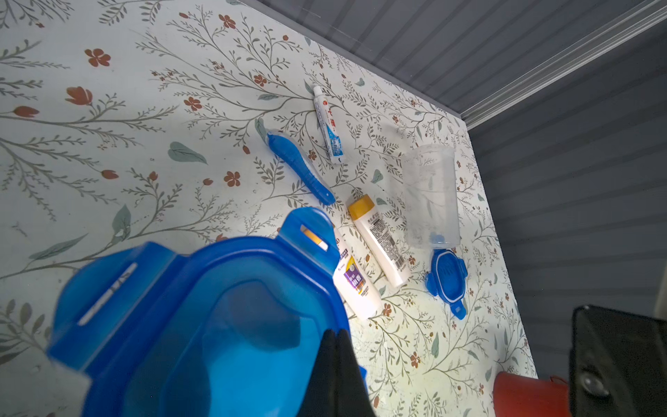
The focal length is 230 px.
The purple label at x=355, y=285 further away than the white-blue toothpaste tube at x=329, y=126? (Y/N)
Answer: N
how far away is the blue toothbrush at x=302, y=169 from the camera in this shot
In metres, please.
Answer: about 0.274 metres
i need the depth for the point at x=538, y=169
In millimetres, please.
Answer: about 548 millimetres
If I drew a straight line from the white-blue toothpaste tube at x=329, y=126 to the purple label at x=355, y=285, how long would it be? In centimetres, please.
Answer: about 19.4 centimetres
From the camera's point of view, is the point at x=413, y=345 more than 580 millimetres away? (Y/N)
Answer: N
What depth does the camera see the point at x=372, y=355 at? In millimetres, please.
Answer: about 276 millimetres
